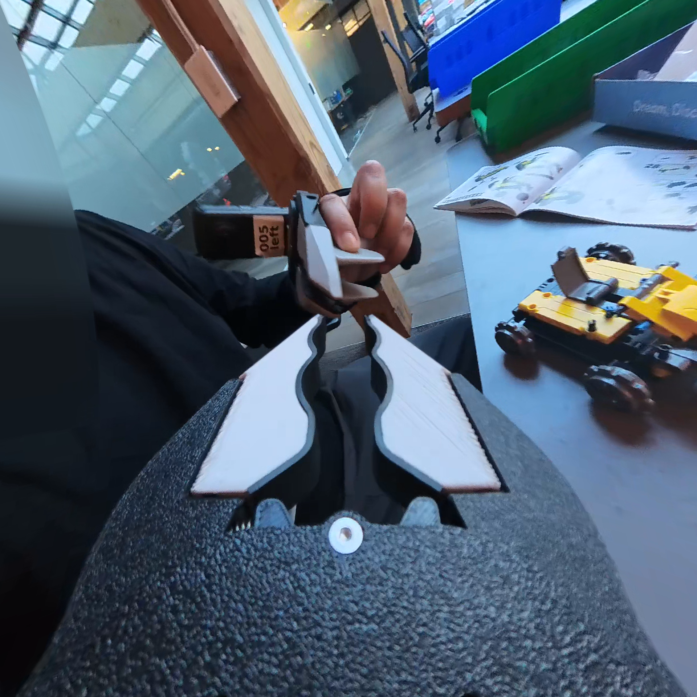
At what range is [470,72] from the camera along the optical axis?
0.73 meters

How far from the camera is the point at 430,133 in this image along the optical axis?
3570 mm

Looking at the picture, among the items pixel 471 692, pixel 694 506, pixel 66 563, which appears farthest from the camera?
pixel 66 563

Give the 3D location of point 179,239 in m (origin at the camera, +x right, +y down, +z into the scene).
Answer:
(-1.617, -1.047, 2.798)

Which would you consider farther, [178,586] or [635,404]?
[635,404]

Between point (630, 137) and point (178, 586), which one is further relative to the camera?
point (630, 137)

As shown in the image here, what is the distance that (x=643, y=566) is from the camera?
155 millimetres

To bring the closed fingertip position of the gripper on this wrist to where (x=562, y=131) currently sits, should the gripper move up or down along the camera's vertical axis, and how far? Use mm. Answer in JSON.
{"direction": "up", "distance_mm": 354}

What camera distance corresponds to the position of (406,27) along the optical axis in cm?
345.8

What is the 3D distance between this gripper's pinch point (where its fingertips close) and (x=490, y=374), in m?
0.18

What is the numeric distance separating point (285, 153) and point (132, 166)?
2.38 m

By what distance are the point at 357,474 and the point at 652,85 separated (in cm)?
57.1

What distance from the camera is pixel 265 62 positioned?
0.79 m

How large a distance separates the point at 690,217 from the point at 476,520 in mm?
394

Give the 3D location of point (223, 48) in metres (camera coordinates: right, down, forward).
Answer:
(-0.307, -0.736, 0.717)

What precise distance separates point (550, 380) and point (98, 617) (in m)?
0.28

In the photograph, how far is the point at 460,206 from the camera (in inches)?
19.45

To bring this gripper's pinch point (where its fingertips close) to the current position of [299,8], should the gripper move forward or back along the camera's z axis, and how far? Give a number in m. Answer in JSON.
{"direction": "forward", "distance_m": 4.670}

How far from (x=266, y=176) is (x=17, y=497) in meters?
0.97

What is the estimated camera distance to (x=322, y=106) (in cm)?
460.4

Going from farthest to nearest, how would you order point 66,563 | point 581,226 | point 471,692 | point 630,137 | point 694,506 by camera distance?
point 630,137 → point 581,226 → point 66,563 → point 694,506 → point 471,692

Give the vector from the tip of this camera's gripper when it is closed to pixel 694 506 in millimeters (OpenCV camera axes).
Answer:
(189, 100, 7)

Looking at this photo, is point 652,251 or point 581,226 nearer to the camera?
point 652,251

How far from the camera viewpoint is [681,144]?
0.34 meters

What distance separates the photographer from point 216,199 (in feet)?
10.06

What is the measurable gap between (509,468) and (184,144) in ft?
11.86

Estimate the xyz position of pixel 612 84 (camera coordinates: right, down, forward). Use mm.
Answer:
(347, -347, 385)
